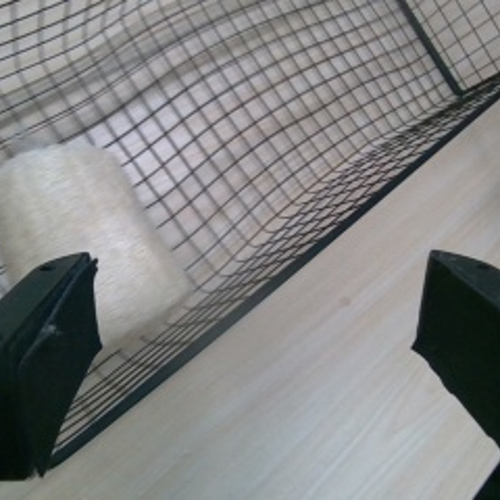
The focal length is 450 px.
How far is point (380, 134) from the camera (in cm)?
30.8
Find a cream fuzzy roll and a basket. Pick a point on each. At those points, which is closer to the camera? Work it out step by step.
Cream fuzzy roll: at (65, 209), depth ≈ 16.3 cm
Basket: at (267, 109), depth ≈ 27.7 cm
Comparison: 16.3 < 27.7
Closer to the camera: cream fuzzy roll
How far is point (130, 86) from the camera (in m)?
0.246
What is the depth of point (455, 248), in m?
0.318
